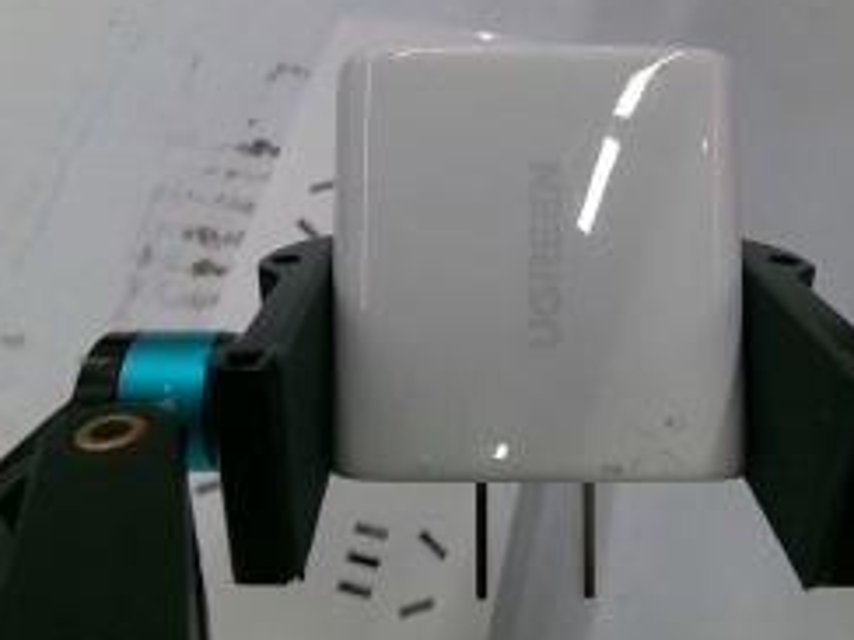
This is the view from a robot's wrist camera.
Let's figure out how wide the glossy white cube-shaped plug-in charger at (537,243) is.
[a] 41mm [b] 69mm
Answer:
a
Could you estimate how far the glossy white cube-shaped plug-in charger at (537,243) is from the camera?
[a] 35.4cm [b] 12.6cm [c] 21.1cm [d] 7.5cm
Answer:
d
